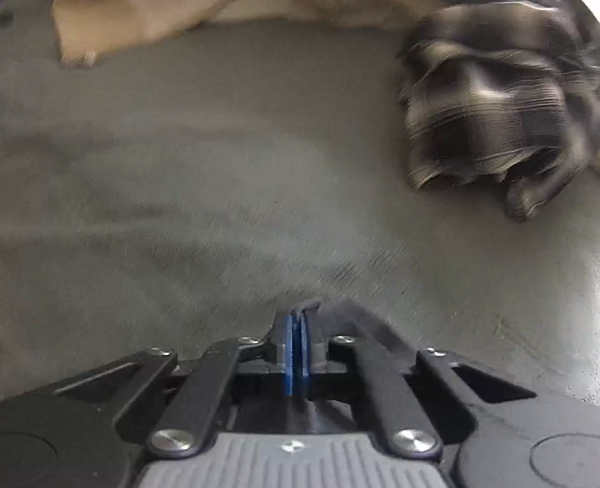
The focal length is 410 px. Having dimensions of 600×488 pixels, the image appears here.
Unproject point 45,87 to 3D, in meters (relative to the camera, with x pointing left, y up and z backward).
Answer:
(0.229, 0.139, -0.299)

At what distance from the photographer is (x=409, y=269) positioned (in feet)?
0.779

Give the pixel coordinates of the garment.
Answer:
[363, 319]

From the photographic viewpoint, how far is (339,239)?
24.3cm

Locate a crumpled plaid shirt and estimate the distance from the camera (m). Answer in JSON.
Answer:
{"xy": [494, 121], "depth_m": 0.231}

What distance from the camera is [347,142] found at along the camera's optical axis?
0.967 feet

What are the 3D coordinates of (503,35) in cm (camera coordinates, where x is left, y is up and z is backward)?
(-15.0, 15.1, -24.5)

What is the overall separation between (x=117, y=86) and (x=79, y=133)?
65 mm

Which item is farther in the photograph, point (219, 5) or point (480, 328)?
point (219, 5)

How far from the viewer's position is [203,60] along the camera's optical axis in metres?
0.340

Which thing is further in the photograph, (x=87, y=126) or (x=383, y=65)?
(x=383, y=65)

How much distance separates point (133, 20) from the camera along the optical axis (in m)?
0.352

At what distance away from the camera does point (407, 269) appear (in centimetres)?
23.7

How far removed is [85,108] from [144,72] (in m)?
0.066

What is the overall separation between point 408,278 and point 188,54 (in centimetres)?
28.0

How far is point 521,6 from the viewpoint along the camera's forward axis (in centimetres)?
23.3

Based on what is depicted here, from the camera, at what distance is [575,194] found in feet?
0.983

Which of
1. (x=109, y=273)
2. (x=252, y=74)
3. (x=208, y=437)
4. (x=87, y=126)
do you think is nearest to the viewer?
(x=208, y=437)

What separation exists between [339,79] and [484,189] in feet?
0.516
